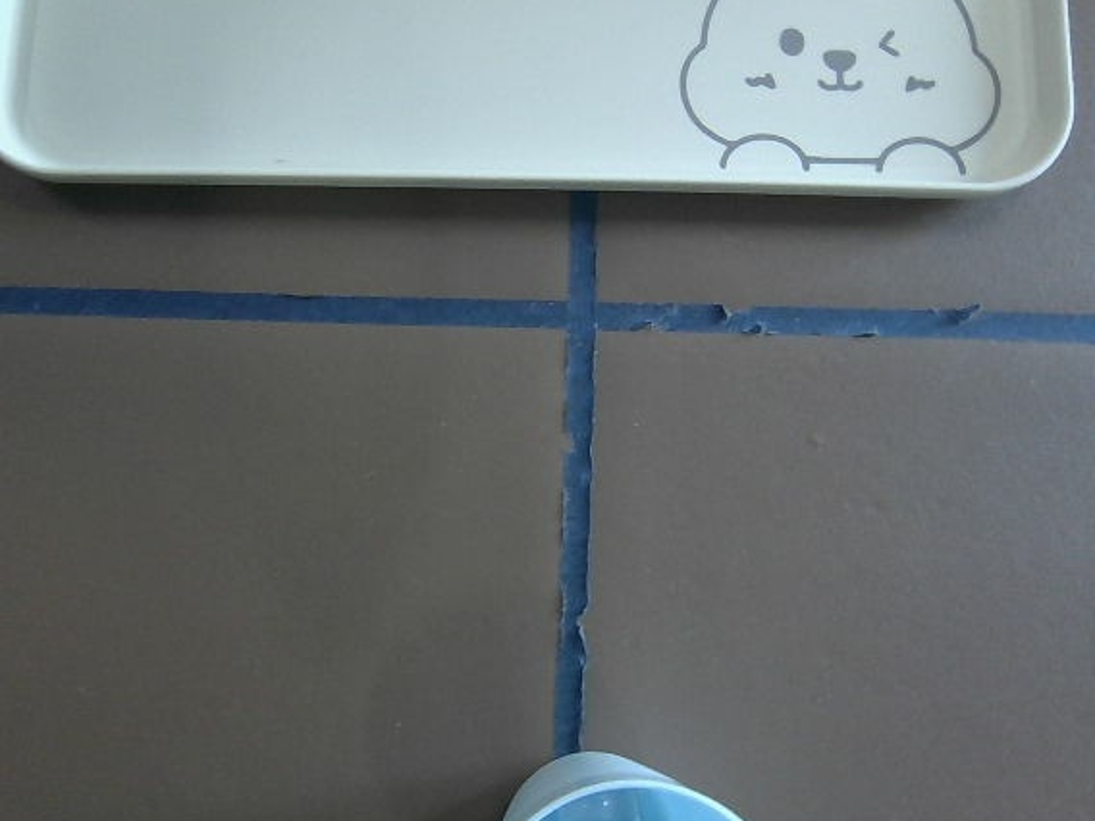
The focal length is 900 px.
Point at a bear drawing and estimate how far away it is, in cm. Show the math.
Location: (841, 105)
Endpoints: (681, 76), (997, 76)
Size in pixels = 997 - 681 = 316 px
True size ≈ 11.2 cm
Distance = focal length × true size / size in pixels = 900 × 11.2 / 316 = 31.9 cm
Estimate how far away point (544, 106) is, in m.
0.315
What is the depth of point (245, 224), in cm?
31.2
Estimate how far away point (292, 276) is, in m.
0.310
